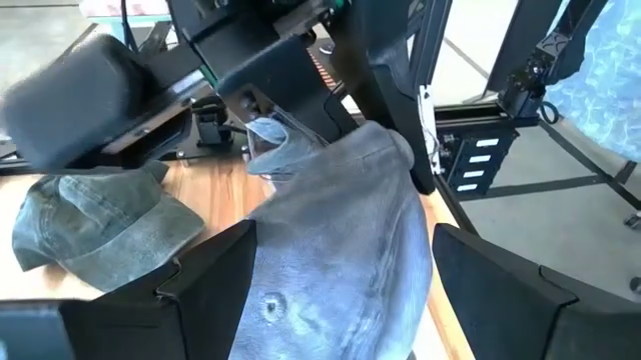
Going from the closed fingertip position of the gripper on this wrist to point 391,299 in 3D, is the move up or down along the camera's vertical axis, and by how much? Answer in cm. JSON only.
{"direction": "down", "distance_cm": 2.2}

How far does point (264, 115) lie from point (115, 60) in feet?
0.160

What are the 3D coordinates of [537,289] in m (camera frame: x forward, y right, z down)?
(0.064, 0.043, 0.021)

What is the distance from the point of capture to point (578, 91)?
209.4 cm

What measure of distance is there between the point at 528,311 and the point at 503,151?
0.708 metres

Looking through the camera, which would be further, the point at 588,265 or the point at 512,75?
the point at 588,265

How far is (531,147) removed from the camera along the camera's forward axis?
6.589 feet

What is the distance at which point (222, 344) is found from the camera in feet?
0.262

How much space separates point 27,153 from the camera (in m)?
0.090

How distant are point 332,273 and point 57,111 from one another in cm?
9.3

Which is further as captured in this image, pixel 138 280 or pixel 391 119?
pixel 391 119

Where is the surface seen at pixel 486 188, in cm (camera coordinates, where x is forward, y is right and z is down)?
(75.0, 37.9, 1.3)

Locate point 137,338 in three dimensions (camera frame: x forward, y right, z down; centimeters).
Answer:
(4.7, -2.7, 2.3)

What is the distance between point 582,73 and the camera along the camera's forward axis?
2045 mm

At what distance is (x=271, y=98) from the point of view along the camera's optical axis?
10.7cm

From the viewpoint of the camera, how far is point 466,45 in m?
2.937

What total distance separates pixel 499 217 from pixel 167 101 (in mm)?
1744

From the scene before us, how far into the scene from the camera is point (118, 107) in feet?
0.304

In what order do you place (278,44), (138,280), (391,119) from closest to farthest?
(138,280) → (278,44) → (391,119)

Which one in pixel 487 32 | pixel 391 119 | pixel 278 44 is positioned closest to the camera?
pixel 278 44

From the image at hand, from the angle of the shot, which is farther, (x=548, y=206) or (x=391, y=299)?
(x=548, y=206)

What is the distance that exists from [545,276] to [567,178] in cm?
217.7

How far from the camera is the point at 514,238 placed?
148.6cm

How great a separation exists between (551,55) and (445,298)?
47.9 centimetres

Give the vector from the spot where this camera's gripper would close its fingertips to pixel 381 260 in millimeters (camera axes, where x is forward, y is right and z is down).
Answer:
(-2, 9, 7)

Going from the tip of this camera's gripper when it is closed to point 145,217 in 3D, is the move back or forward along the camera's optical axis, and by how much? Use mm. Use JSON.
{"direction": "forward", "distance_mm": 317}

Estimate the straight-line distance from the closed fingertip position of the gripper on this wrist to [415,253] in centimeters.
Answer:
2.4
